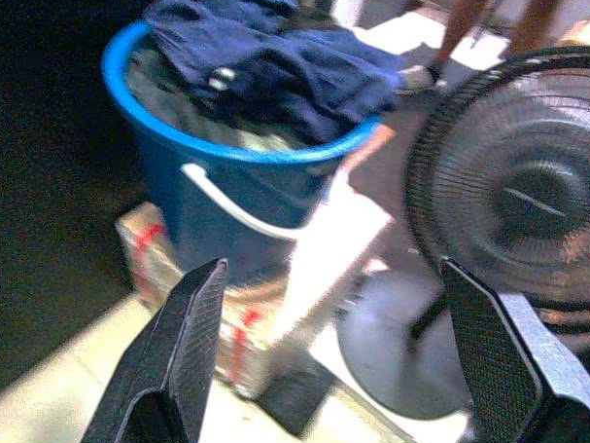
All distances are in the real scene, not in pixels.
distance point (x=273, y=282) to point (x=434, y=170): 299 mm
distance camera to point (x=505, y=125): 486 mm
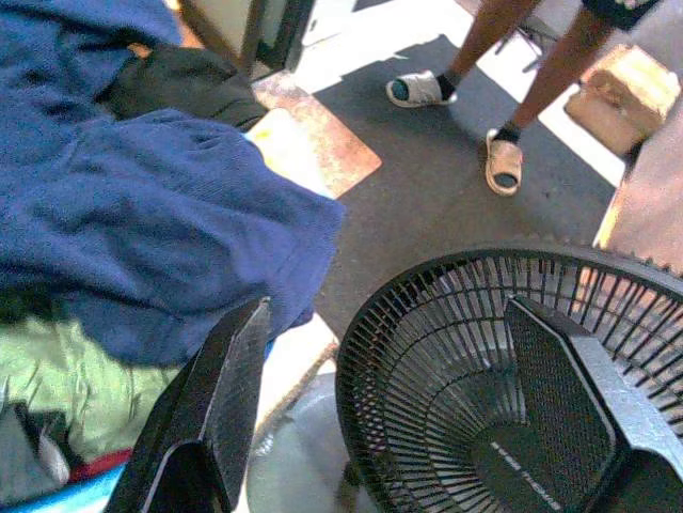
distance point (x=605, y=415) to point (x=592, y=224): 1490 mm
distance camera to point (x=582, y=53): 1051 mm
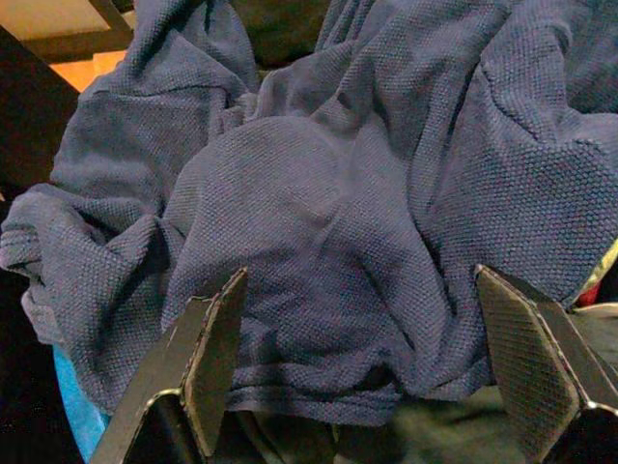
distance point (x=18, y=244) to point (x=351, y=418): 131 mm
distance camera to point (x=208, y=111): 164 mm
